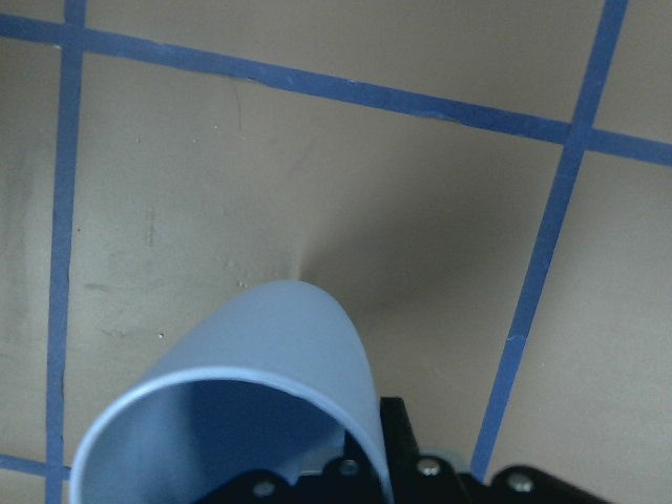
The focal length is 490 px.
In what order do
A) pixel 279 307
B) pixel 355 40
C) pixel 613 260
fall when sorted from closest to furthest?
1. pixel 279 307
2. pixel 355 40
3. pixel 613 260

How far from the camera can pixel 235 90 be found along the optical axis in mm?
223

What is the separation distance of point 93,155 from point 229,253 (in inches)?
3.11

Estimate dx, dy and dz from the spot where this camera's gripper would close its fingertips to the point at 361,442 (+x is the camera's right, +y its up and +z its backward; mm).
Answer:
(-6, 12, 40)

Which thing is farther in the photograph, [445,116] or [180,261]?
[180,261]

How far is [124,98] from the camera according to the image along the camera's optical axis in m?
0.225

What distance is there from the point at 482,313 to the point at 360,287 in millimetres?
63

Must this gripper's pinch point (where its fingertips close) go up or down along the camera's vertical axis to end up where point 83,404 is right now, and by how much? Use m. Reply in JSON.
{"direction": "down", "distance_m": 0.026}

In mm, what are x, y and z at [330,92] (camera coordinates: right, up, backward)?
(-6, 71, -221)

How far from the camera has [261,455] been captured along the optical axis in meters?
0.185

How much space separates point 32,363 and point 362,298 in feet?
0.600

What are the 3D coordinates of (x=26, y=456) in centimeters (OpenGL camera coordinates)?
(-18.1, -11.9, -27.7)

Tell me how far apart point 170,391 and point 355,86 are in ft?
0.489

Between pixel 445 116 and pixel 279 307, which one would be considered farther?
pixel 445 116

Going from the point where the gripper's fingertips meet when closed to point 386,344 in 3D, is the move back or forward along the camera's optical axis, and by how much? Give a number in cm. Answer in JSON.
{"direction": "forward", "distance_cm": 9.2}

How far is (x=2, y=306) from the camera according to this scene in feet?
0.832

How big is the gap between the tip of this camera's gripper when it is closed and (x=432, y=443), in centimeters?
12.1

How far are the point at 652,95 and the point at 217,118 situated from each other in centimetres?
19.7

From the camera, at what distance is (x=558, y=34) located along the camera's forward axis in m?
0.212

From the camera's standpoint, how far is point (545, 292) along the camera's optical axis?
0.241 meters

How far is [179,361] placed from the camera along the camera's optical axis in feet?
0.434

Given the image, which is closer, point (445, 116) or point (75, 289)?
point (445, 116)

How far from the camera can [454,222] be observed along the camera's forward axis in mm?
234

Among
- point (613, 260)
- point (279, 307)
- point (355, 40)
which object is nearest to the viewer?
point (279, 307)

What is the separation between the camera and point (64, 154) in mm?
233

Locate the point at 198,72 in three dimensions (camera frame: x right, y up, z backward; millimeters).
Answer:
(-65, 80, -221)
